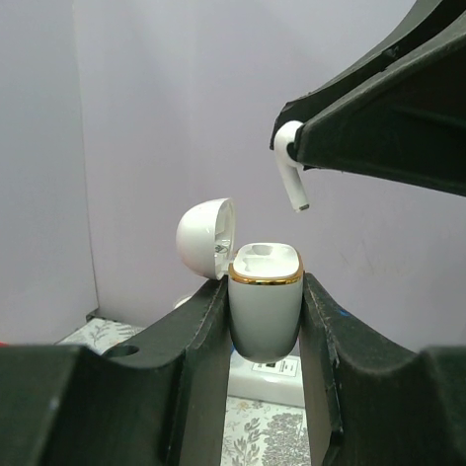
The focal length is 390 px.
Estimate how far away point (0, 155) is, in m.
0.615
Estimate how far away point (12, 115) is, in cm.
62.5
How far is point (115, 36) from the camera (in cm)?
70.3
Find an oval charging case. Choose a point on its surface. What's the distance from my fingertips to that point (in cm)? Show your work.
Where the fingertips would meet: pixel (266, 279), depth ≈ 14.9 cm
Oval charging case: pixel (265, 271), depth ≈ 11.1 cm
Ahead = object depth - fingertip depth = 11.1 - 14.9 = -3.8 cm
Right of the fingertips ≈ 0.0 cm
Down from the fingertips ≈ -0.7 cm
Distance = √(ahead² + right² + down²) = √((-3.8)² + 0.0² + (-0.7)²) = 3.9 cm
